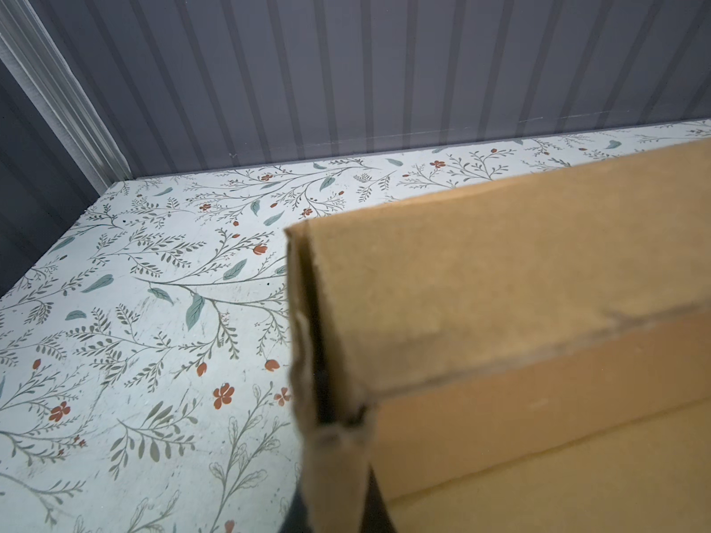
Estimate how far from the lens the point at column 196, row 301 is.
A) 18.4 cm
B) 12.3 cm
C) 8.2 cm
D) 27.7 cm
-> D
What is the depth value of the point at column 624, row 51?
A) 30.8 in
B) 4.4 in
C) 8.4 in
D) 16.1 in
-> D
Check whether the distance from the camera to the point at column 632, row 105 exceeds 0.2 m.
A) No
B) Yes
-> B
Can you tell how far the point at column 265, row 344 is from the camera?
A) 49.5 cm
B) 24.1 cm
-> B
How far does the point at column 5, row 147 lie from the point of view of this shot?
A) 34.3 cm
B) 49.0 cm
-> A
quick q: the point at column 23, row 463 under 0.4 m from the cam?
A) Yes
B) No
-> A
